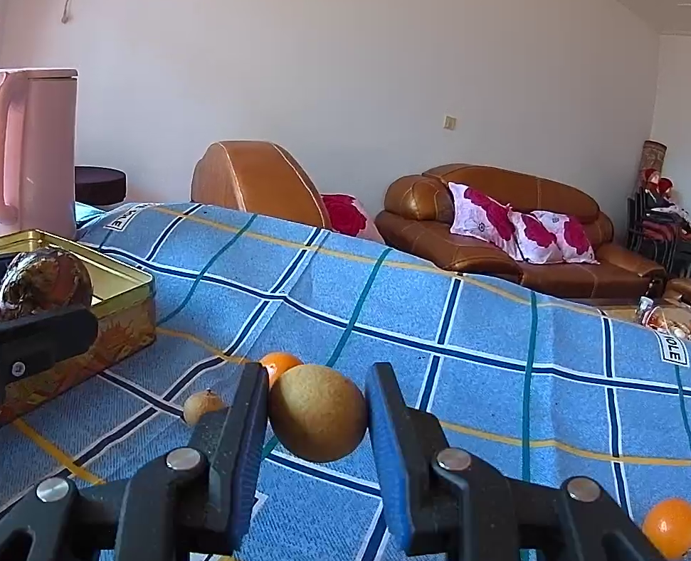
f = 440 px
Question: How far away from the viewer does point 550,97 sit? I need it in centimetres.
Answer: Looks like 297.1 cm.

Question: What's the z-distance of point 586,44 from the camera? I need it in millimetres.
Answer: I'd estimate 2917 mm.

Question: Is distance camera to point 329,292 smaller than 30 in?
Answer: yes

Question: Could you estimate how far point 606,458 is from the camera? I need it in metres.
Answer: 0.254 m, roughly.

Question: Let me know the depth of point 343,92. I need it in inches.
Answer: It's 98.1 in away.

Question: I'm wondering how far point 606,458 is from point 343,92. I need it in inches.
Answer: Estimated: 101.6 in.

